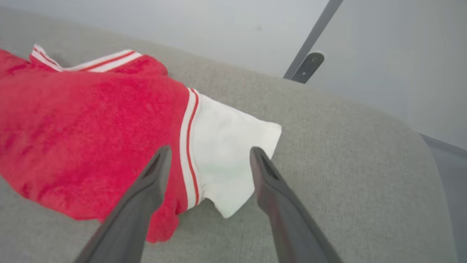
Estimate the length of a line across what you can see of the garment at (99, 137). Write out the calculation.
Physical size ≈ 17.8 cm
Endpoints: (68, 215), (134, 51)
Size in the image = √((134 − 68)² + (215 − 51)²) = 177 px
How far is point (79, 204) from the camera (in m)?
0.161
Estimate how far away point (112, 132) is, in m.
0.181
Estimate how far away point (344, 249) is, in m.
0.205
